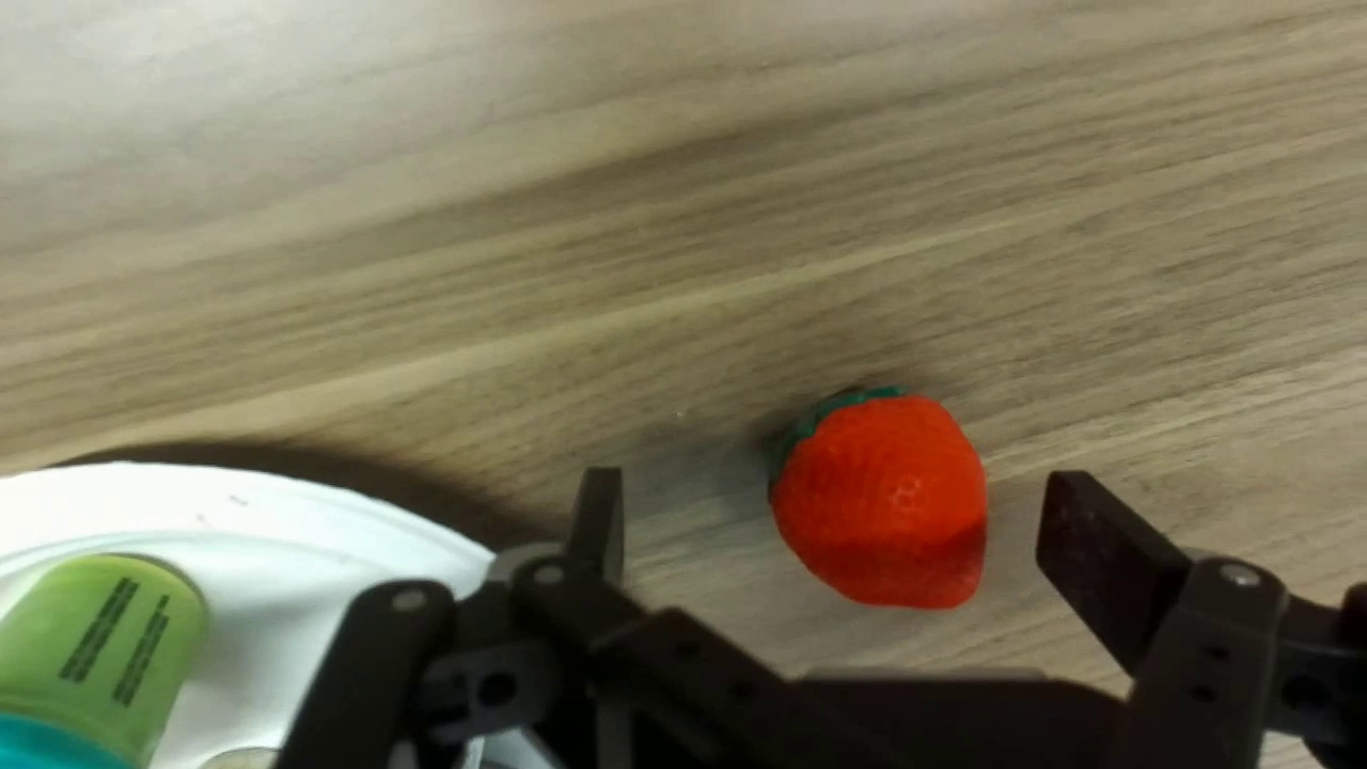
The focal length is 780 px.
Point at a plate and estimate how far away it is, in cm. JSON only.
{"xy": [288, 576], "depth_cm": 19.2}
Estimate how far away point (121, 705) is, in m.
0.16
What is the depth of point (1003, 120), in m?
0.17
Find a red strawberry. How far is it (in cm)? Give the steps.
Location: (880, 503)
Endpoints: (768, 494), (987, 500)
Apparent size = sqrt((987 - 768)**2 + (500 - 494)**2) = 219 px
Real size ~ 4.5 cm
Distance = focal length * real size / apparent size = 780 * 4.5 / 219 = 16.0 cm
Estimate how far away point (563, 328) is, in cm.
17.7
